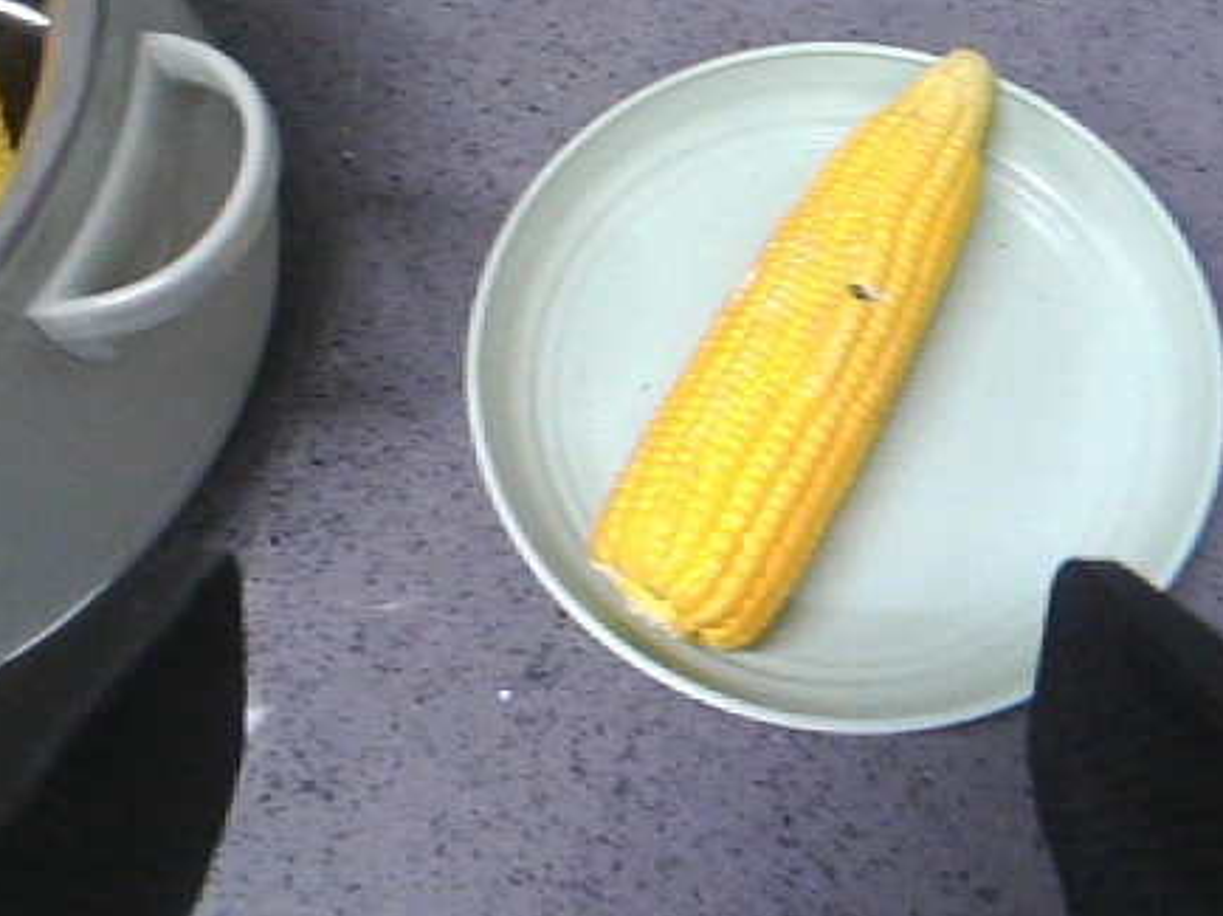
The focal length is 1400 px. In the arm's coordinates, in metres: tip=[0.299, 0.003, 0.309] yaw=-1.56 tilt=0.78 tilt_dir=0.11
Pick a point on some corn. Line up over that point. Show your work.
Corn: pixel (739, 477)
Spot straight below the gripper: (718, 827)
Error right in the image ~ 0.007 m
Error up in the image ~ 0.073 m
Image right, in the arm's axes = (cos(yaw), sin(yaw)) = (cos(-1.56), sin(-1.56)) = (0.011, -1.000)
Image up, in the arm's axes = (-sin(yaw), cos(yaw)) = (1.000, 0.011)
Move = error right * image right + error up * image up = 0.007 * (0.011, -1.000) + 0.073 * (1.000, 0.011) = (0.073, -0.006) m
Target = tip + move = (0.299, 0.003) + (0.073, -0.006) = (0.372, -0.003) m
Distance to move = sqrt(0.073**2 + (-0.006)**2) = 0.073 m
Lined up before moving (within 0.02 m)? 0.073 >= 0.02, so no
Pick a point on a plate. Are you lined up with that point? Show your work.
Plate: pixel (1058, 424)
Spot straight below the gripper: (718, 827)
Error right in the image ~ 0.090 m
Error up in the image ~ 0.099 m
Image right, in the arm's axes = (cos(yaw), sin(yaw)) = (cos(-1.56), sin(-1.56)) = (0.011, -1.000)
Image up, in the arm's axes = (-sin(yaw), cos(yaw)) = (1.000, 0.011)
Move = error right * image right + error up * image up = 0.090 * (0.011, -1.000) + 0.099 * (1.000, 0.011) = (0.100, -0.089) m
Target = tip + move = (0.299, 0.003) + (0.100, -0.089) = (0.399, -0.086) m
Distance to move = sqrt(0.100**2 + (-0.089)**2) = 0.134 m
Lined up (within 0.02 m)? 0.134 >= 0.02, so no
